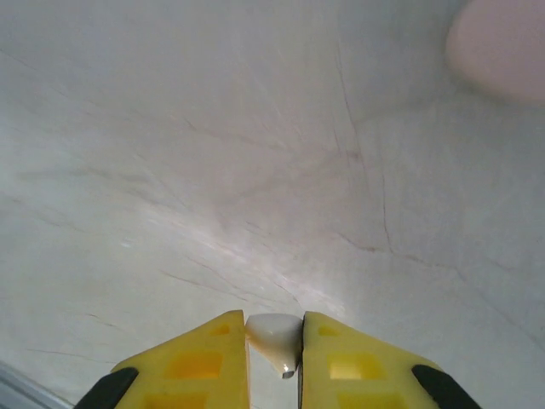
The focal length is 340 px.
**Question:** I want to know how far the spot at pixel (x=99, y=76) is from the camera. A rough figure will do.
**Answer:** Approx. 8 inches.

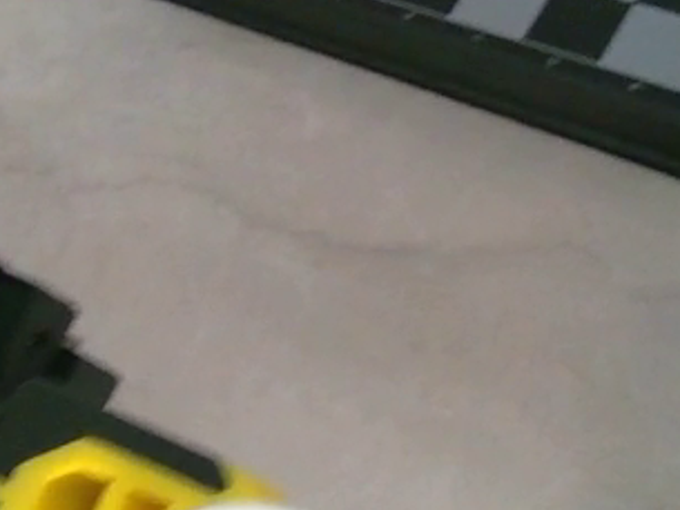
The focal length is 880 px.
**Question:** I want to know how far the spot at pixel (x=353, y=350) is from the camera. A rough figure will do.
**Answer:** Approx. 16 inches.

